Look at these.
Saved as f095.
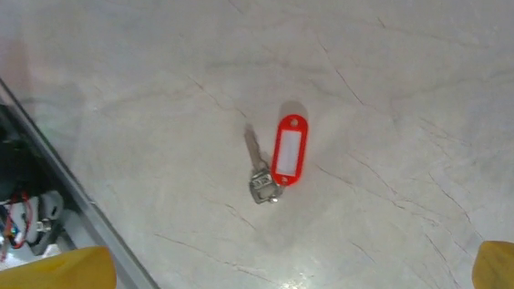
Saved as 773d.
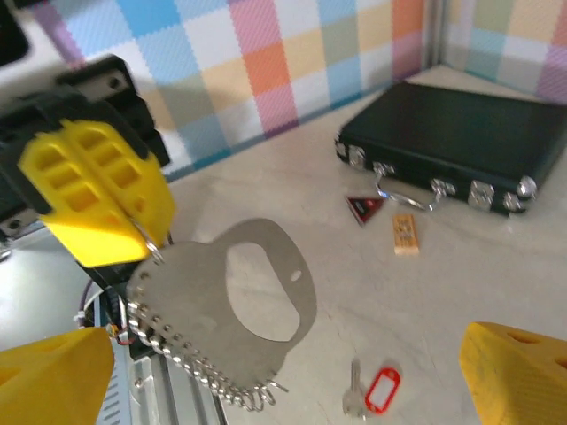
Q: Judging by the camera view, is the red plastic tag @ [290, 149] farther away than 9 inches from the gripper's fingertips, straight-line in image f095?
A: No
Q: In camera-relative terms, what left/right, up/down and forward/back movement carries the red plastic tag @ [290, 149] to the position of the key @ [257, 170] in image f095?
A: Left by 0.9 inches; down by 0.6 inches; forward by 0.5 inches
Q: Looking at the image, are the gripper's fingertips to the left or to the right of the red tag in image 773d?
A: Left
